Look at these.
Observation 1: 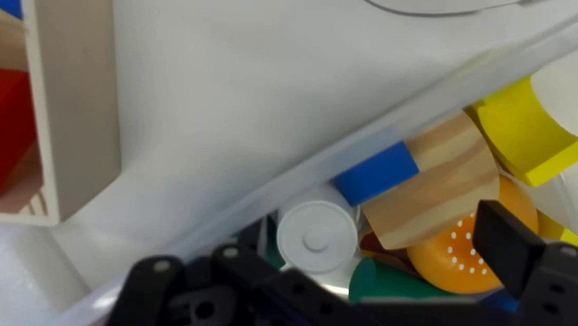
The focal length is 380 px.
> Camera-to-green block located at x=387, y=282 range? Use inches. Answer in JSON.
{"result_in": 8.0}
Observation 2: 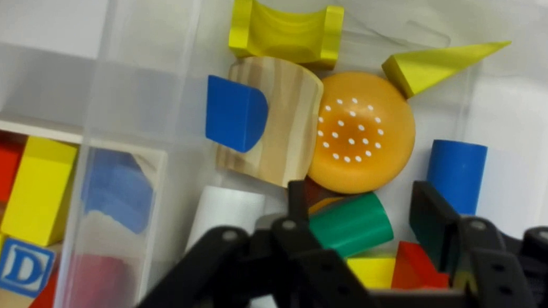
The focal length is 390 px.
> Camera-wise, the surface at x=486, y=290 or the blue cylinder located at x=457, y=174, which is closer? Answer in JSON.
{"result": "surface at x=486, y=290"}
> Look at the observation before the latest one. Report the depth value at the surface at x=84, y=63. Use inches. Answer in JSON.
{"result_in": 6.9}
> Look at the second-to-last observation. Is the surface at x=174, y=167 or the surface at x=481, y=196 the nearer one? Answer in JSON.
{"result": "surface at x=481, y=196"}
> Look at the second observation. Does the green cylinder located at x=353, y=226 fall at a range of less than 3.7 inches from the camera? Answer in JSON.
{"result": false}
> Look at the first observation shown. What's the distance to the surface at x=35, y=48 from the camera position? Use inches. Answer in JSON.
{"result_in": 5.6}
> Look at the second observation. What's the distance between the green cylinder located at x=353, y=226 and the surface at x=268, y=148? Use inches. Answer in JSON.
{"result_in": 2.5}
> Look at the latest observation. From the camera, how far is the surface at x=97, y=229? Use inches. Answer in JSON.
{"result_in": 6.0}
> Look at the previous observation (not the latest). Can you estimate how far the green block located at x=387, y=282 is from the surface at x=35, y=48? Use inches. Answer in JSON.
{"result_in": 7.5}
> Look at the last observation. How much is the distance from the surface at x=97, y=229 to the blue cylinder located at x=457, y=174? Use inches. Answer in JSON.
{"result_in": 7.1}
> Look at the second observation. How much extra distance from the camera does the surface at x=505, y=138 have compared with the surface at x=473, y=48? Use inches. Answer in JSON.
{"result_in": 1.4}
